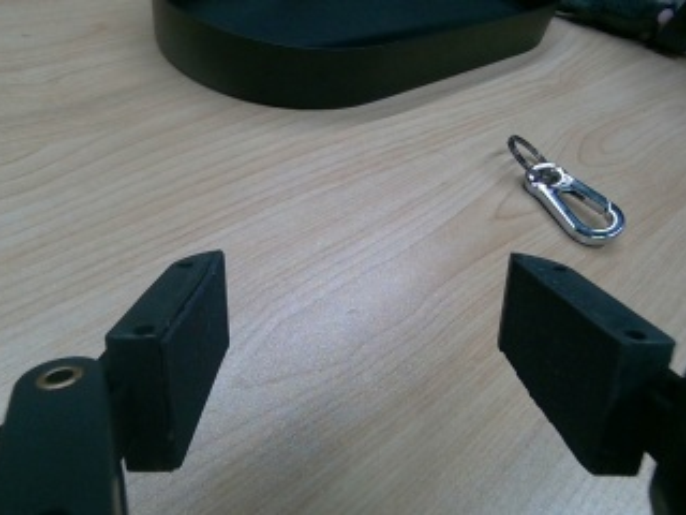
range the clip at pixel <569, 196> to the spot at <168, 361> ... 205 millimetres
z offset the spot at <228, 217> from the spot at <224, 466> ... 56 millimetres
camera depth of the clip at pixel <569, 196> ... 220 millimetres
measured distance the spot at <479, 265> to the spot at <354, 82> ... 111 millimetres
